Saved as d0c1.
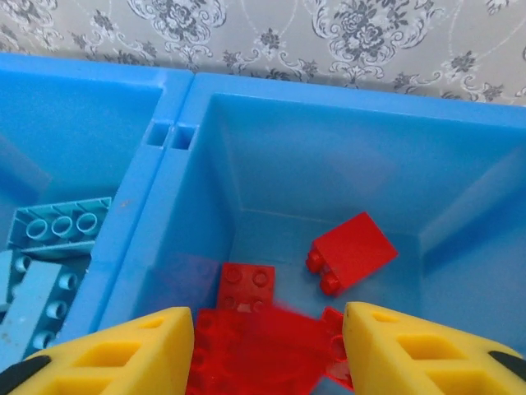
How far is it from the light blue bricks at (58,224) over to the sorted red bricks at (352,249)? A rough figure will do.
~0.19 meters.
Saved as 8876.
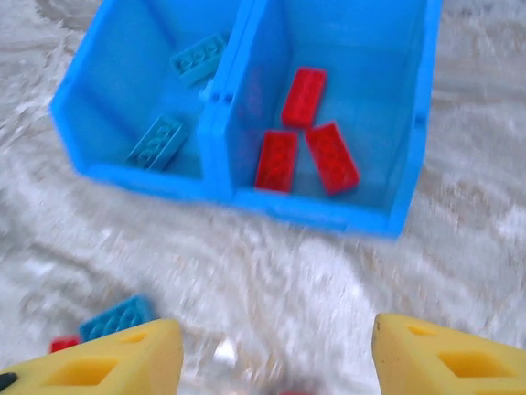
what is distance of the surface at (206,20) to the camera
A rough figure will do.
~0.42 meters.
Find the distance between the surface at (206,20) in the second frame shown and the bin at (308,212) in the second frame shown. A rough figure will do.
~0.28 meters.
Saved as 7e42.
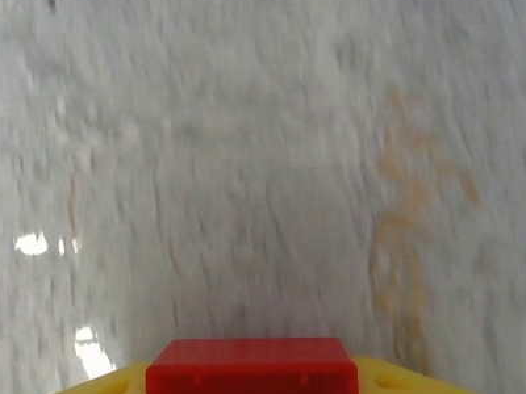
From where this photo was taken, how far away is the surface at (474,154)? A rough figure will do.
~0.10 meters.
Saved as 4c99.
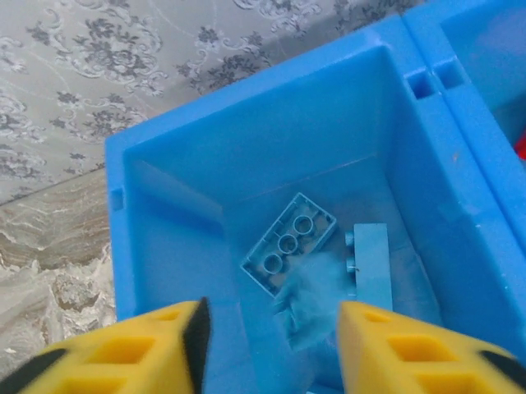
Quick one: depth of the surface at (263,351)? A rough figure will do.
~0.22 meters.
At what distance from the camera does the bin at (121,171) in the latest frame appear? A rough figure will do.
~0.16 meters.
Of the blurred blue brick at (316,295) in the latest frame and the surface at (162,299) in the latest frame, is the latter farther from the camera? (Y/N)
N.
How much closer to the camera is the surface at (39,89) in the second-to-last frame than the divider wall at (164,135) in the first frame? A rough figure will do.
0.02 meters.
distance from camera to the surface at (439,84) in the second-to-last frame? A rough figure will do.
~0.10 meters.
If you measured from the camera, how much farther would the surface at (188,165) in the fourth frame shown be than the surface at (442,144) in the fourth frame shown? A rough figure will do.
~0.07 meters.
